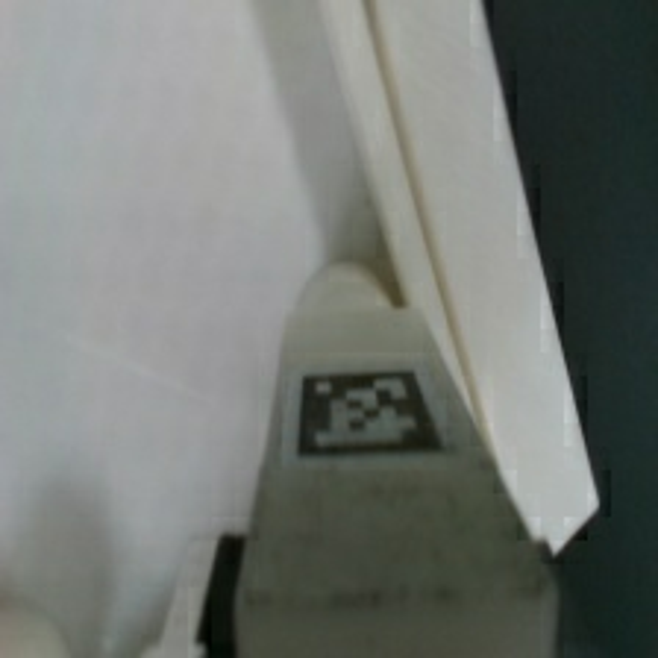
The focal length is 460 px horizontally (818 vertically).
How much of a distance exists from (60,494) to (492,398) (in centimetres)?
12.0

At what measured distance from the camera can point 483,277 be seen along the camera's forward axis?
0.107m

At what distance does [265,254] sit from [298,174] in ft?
0.050

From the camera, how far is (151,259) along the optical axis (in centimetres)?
12.8

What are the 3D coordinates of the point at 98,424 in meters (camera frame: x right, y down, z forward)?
(-0.067, 0.016, 0.132)

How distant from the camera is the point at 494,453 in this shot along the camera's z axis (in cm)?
11.3

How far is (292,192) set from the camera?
0.128 m

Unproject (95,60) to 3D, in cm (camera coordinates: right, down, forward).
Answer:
(-6.2, -3.9, 12.1)

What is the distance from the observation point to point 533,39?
12.8 cm

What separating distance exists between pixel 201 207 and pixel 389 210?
0.054m

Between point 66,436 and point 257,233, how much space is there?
6.3cm

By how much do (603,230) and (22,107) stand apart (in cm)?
16.2

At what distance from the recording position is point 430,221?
105 millimetres

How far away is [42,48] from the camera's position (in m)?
0.120

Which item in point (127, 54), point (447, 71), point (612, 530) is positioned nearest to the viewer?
point (447, 71)

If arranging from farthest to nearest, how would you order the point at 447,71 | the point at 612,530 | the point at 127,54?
the point at 612,530 > the point at 127,54 > the point at 447,71

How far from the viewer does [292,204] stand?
0.129 meters

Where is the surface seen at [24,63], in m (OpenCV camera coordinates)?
(-0.080, -0.038, 0.120)

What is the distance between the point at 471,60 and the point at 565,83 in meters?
0.046

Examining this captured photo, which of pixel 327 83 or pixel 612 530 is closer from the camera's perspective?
pixel 327 83

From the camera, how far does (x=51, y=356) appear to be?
5.09 inches

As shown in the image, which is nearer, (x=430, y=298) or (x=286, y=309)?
(x=430, y=298)
